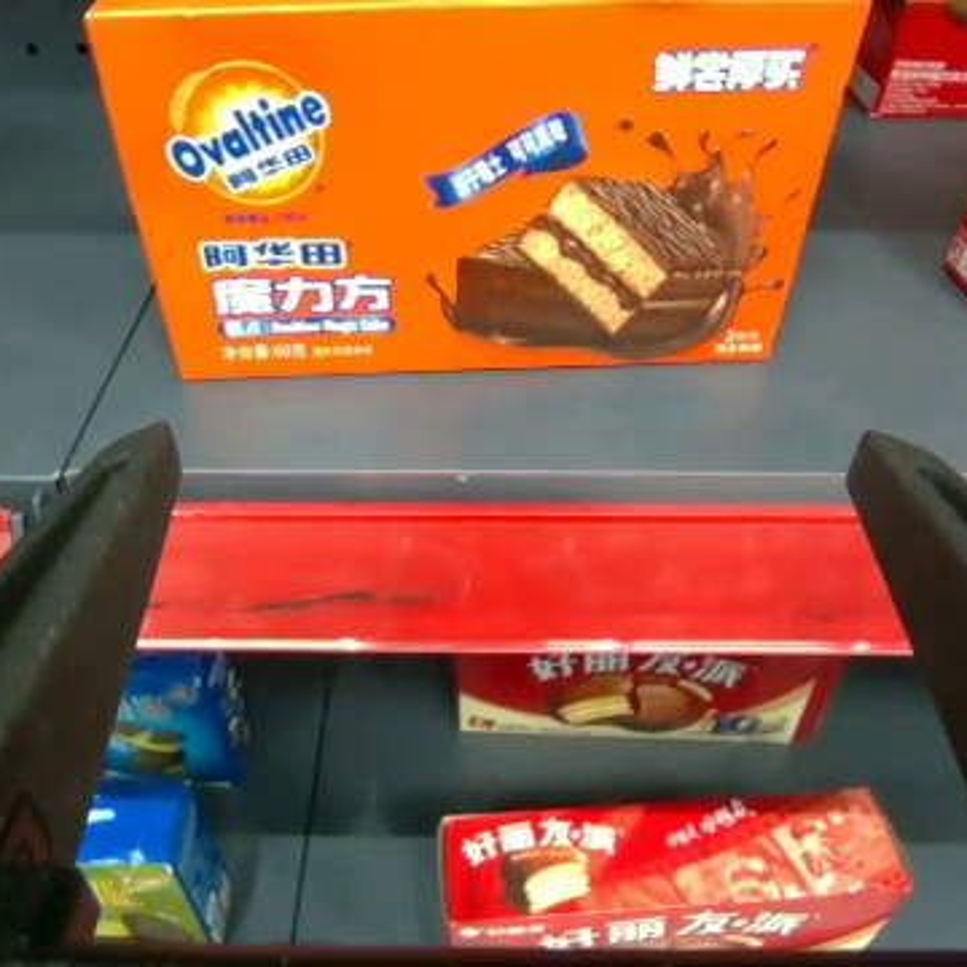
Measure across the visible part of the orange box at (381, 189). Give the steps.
Real span: about 17.5 cm
Edge pixels: (130, 189), (815, 189)
Span in pixels = 815 - 130 = 685 px
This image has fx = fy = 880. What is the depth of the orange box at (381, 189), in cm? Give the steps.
Depth = focal length * real span / span in pixels = 880 * 17.5 / 685 = 22.5 cm
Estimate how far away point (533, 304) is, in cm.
24.8
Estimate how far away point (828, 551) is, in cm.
23.1
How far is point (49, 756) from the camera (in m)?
0.081
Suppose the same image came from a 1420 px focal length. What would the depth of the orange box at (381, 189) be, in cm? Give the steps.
Depth = focal length * real span / span in pixels = 1420 * 17.5 / 685 = 36.3 cm
